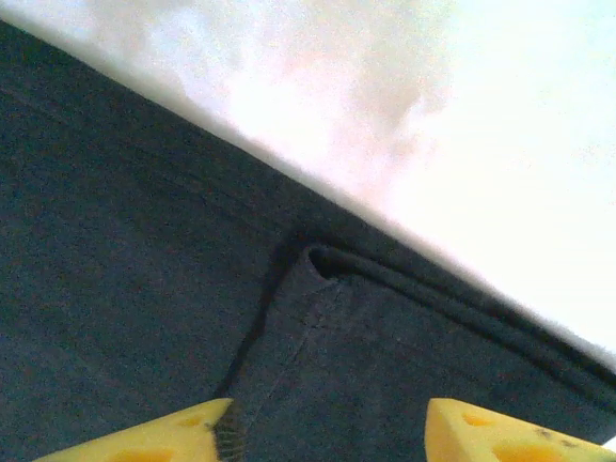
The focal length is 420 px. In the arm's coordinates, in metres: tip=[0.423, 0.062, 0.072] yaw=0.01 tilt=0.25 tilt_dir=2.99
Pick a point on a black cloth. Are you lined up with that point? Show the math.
Black cloth: at (168, 277)
Where the gripper would land: (373, 297)
Offset right in the picture: about -0.080 m
Offset up in the picture: about -0.001 m
Picture right, in the arm's axes = (cos(yaw), sin(yaw)) = (cos(0.01), sin(0.01)) = (1.000, 0.010)
Picture up, in the arm's axes = (-sin(yaw), cos(yaw)) = (-0.010, 1.000)
Move = offset right * picture right + offset up * picture up = -0.080 * (1.000, 0.010) + (-0.001) * (-0.010, 1.000) = (-0.080, -0.002) m
Target = tip + move = (0.423, 0.062) + (-0.080, -0.002) = (0.343, 0.060) m
Length of the move = sqrt((-0.080)^2 + (-0.002)^2) = 0.080 m
Lined up (within 0.02 m)? 0.080 >= 0.02, so no
